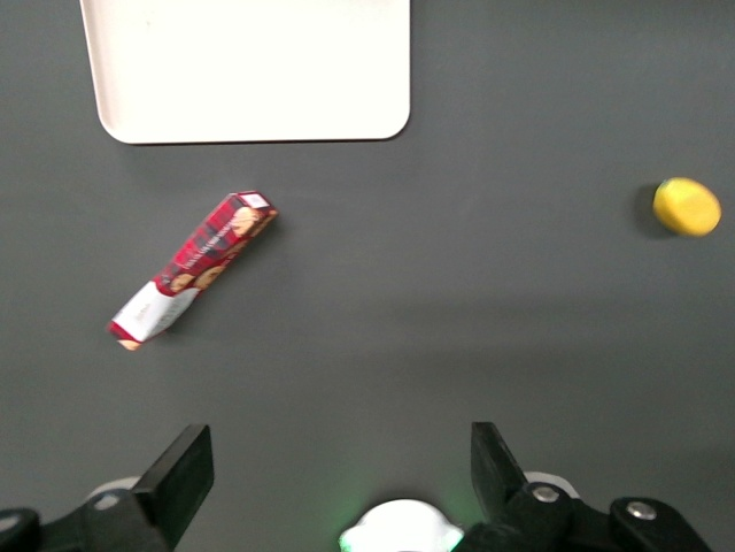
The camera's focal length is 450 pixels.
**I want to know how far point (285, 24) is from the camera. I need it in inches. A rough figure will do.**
Approx. 19 in

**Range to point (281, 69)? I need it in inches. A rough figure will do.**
Approx. 20 in

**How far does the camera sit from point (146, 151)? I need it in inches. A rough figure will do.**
Approx. 20 in

